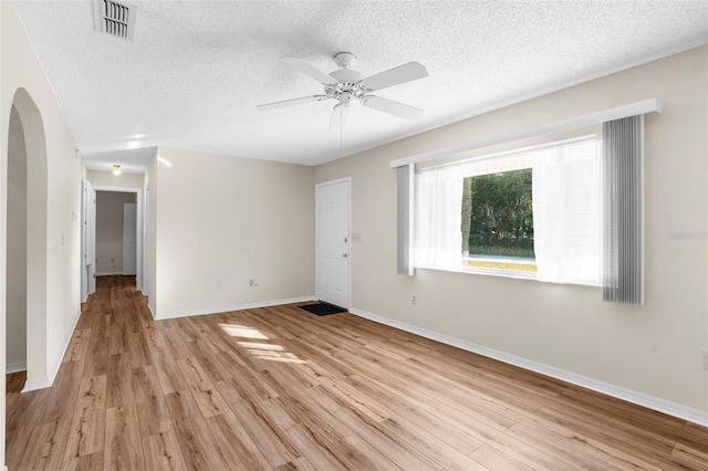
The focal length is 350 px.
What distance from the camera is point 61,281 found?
3461 millimetres

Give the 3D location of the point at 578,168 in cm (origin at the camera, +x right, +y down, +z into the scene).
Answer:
(183, -55, 283)

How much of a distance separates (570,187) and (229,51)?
111 inches

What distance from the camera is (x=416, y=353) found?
11.8 feet

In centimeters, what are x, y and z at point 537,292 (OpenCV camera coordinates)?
(164, 51, 310)

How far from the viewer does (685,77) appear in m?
2.35

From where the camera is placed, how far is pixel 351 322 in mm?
4824

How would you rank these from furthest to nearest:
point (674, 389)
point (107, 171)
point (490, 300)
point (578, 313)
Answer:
point (107, 171) → point (490, 300) → point (578, 313) → point (674, 389)

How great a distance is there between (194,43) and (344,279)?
3.98 meters

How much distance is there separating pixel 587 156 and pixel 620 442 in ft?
6.64

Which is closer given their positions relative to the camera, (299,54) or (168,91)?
(299,54)

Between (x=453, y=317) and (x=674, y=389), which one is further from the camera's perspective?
(x=453, y=317)

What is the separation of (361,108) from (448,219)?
153 centimetres

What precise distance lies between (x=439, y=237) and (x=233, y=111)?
256 centimetres

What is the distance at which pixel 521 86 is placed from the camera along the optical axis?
2.94 m

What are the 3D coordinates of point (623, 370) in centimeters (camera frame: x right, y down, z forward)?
(202, 101, 259)

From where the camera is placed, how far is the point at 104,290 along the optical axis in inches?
280

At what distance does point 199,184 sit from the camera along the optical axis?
5242 mm

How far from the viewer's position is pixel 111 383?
286cm

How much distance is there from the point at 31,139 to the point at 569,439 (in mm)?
4293

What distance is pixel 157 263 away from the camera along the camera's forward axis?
4906 millimetres

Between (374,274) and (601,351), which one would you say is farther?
(374,274)

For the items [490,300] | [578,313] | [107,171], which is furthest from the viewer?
[107,171]
